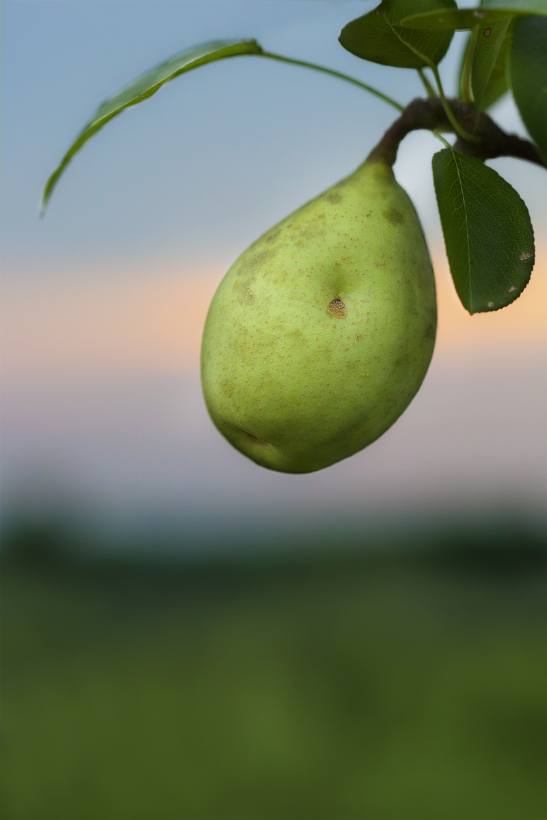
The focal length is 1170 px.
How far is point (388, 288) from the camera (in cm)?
29.9
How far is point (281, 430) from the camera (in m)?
0.30
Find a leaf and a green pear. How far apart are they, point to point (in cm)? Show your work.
Leaf: at (150, 89), depth ≈ 28.0 cm
Green pear: at (322, 328), depth ≈ 29.2 cm
Offset across the image ≈ 7.0 cm
Depth offset = 29.2 − 28.0 = 1.2 cm
Distance = √(offset across the image² + depth offset²) = √(7.0² + 1.2²) = 7.1 cm
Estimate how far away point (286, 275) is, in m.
0.30
